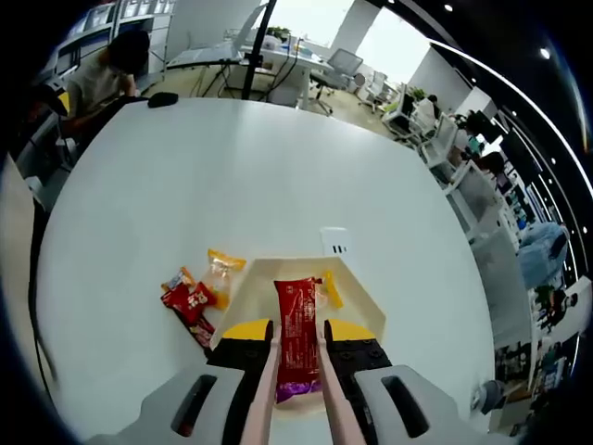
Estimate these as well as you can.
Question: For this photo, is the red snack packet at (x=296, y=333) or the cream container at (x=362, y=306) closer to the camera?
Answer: The red snack packet

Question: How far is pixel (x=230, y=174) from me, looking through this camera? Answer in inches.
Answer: ~12.7 in

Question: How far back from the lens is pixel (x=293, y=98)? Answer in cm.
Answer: ~198.3 cm

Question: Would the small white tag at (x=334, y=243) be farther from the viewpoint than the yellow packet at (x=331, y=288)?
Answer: Yes

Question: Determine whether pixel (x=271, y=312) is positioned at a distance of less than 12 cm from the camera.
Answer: No

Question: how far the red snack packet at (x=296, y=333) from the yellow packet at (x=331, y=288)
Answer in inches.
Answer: ~5.2 in

